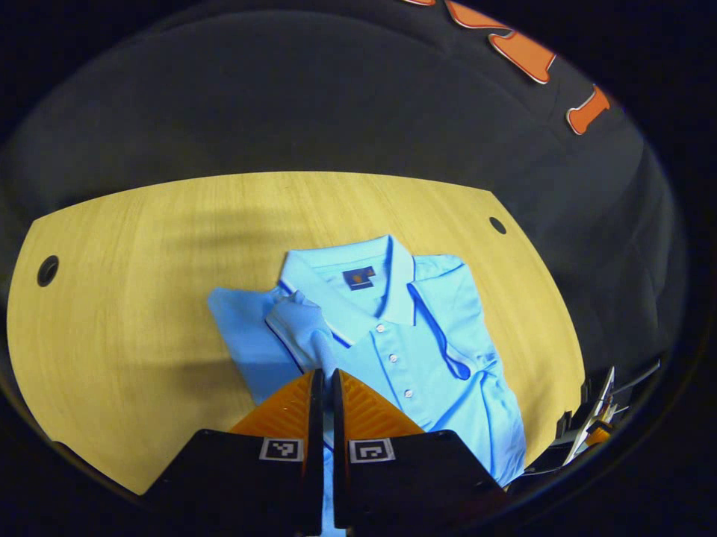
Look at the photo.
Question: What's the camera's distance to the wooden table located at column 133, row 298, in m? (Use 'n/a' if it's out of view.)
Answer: 0.166 metres

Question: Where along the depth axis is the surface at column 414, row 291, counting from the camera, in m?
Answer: 0.275 metres

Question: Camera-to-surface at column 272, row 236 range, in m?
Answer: 0.270 metres

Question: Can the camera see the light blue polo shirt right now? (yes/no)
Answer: yes

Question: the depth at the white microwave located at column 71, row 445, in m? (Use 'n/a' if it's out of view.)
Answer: n/a

